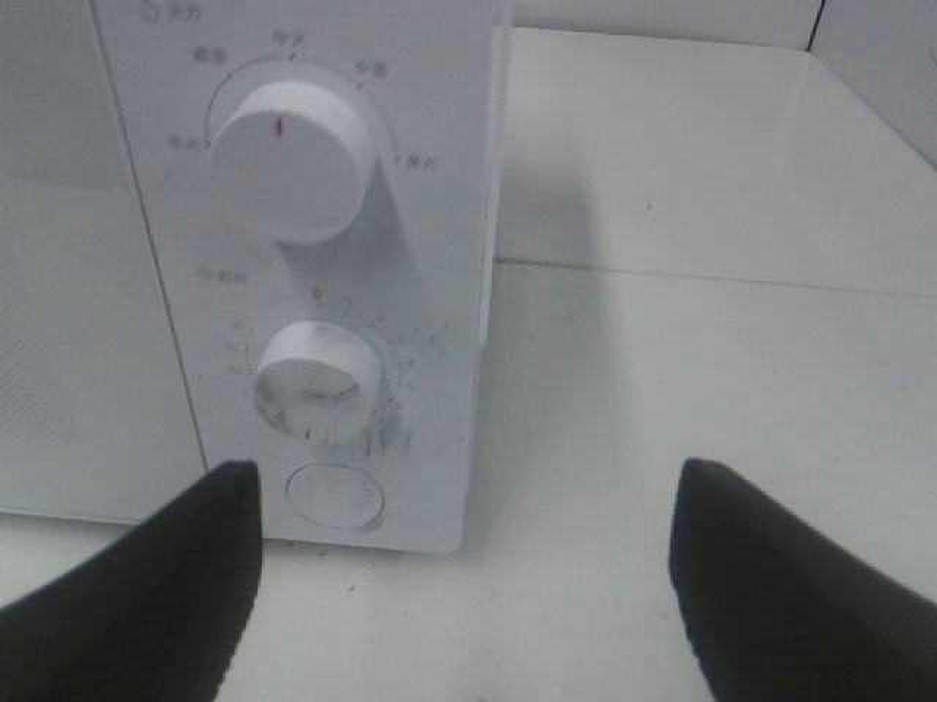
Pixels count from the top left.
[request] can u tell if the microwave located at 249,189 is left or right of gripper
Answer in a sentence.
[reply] Aligning the TCP with the microwave located at 249,189 requires a shift to the left.
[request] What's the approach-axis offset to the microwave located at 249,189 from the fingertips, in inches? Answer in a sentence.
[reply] The forward distance from the fingertips along the gripper's axis to the microwave located at 249,189 is 3.0 in.
